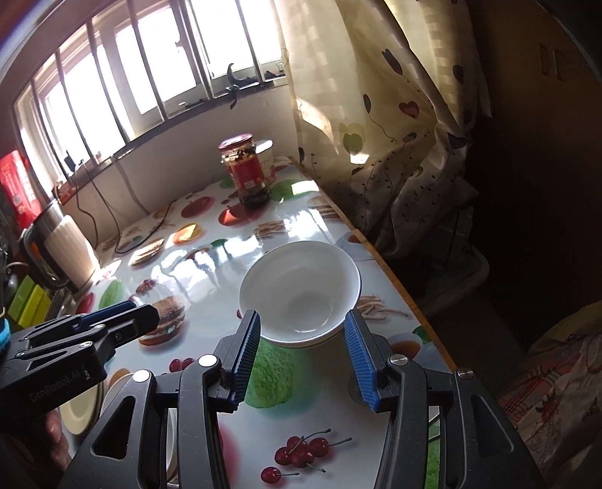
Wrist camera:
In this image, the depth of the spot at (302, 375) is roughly 20cm.
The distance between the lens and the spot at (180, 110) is 48cm.
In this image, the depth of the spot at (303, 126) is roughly 49cm.
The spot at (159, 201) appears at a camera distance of 60cm.
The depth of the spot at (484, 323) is 66cm.
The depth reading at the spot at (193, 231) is 43cm.
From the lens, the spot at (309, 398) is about 18cm away.
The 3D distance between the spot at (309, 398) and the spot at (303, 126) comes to 54cm.
